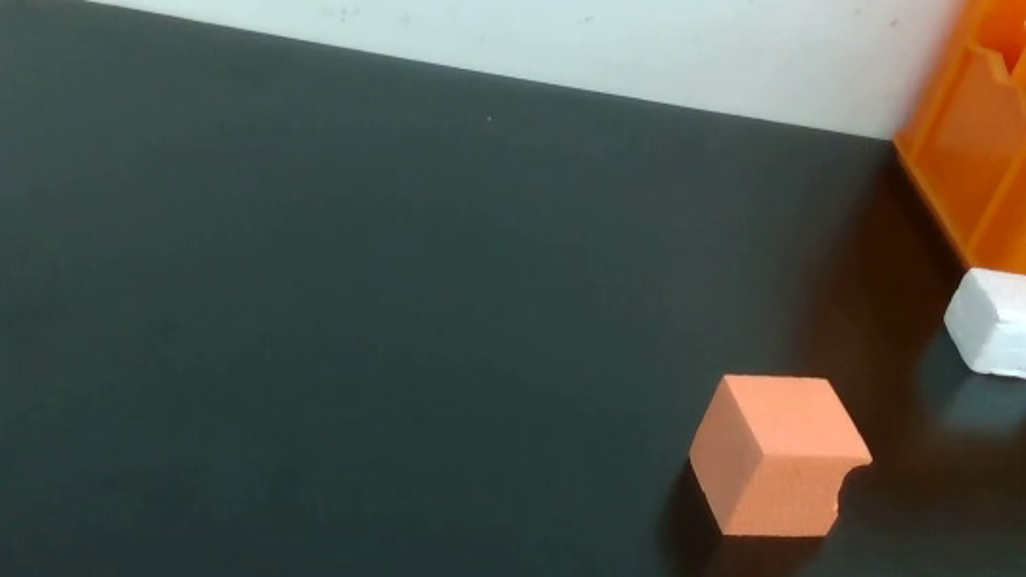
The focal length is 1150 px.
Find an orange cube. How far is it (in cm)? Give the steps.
Position in the image: (779, 443)
Edges: (691, 456), (869, 456)
Size in the image = 869 − 691 = 178 px
Actual size ≈ 5.9 cm
Depth = focal length × actual size / size in the image = 1150 × 5.9 / 178 = 38.1 cm
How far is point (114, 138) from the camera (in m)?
0.509
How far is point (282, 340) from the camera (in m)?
0.424
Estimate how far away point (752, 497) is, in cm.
37.5
